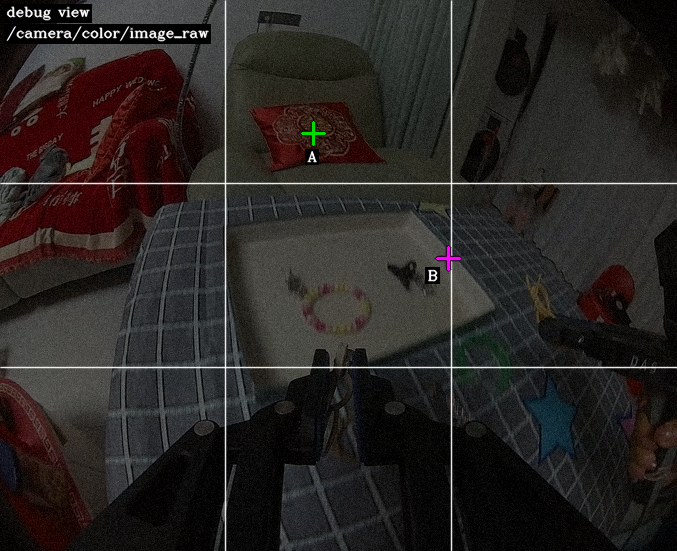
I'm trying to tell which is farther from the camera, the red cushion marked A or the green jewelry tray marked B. red cushion
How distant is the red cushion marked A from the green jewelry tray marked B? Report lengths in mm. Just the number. 710
